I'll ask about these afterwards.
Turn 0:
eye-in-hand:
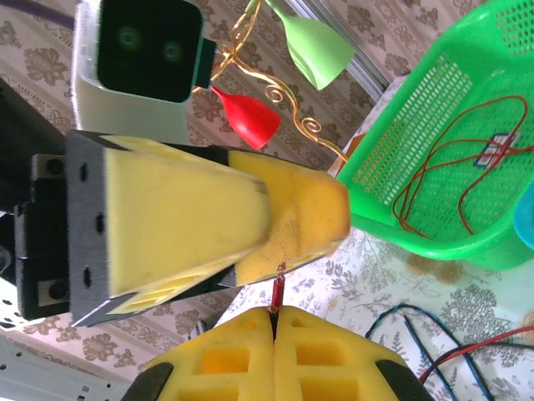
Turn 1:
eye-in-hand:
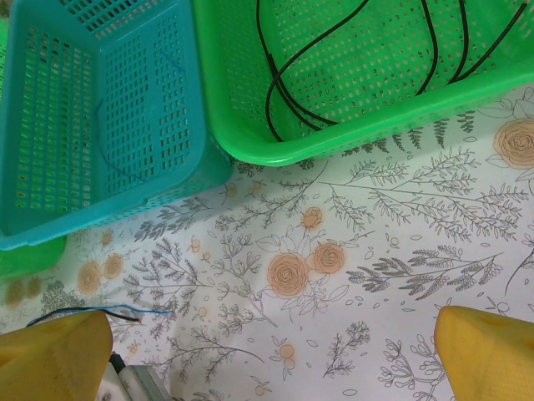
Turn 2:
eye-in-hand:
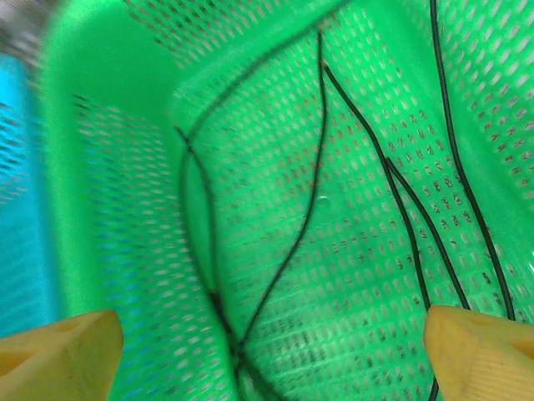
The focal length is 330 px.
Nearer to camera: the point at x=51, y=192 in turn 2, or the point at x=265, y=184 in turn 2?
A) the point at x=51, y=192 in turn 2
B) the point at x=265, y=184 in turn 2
A)

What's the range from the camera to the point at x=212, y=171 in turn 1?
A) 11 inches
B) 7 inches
A)

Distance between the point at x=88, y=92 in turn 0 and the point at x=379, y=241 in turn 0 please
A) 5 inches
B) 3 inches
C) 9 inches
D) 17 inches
D)

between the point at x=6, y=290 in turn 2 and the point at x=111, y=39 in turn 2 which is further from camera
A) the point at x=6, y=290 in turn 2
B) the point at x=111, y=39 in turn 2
A)

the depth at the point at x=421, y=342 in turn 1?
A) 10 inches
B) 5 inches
A)

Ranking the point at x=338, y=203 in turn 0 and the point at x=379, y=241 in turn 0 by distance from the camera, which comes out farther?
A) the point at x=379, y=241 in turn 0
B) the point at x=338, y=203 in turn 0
A)

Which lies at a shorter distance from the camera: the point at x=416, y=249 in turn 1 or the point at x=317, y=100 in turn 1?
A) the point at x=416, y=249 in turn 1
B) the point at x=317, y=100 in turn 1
A)

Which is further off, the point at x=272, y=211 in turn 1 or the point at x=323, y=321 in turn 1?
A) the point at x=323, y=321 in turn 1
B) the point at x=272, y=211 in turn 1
B)

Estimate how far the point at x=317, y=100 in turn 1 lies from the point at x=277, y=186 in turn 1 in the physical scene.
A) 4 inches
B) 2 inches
A)

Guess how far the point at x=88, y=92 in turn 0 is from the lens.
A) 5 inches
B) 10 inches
A)

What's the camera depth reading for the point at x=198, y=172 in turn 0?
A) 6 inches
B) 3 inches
B)

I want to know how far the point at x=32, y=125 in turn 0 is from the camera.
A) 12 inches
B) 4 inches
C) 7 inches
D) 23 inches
C)

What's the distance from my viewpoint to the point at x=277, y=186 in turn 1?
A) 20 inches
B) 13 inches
B)

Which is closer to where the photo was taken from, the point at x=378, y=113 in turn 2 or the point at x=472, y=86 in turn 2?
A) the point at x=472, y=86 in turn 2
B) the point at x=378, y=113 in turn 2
A)

